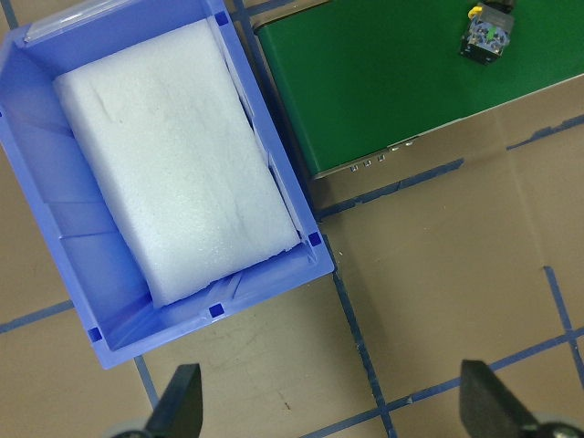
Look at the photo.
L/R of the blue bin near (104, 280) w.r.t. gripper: left
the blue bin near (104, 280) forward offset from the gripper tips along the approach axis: 20.8 centimeters
